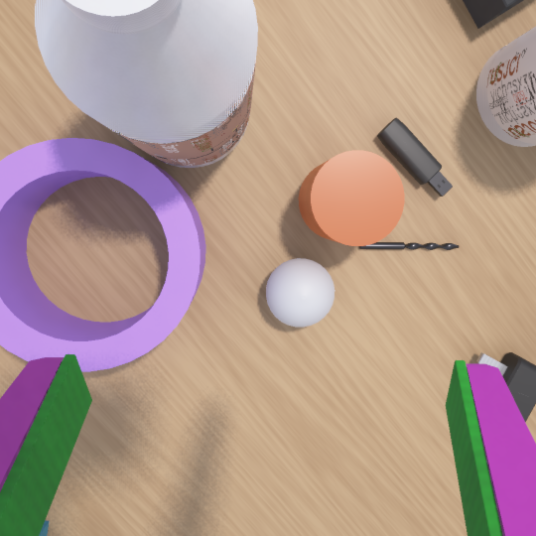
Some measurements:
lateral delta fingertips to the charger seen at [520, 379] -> 11.3 centimetres to the right
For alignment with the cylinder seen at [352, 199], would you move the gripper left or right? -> Right
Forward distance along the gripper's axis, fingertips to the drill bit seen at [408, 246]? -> 20.4 centimetres
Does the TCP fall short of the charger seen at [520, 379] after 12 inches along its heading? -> No
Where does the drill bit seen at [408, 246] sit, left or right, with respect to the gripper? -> Right
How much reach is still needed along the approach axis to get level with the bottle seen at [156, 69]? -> 9.1 centimetres
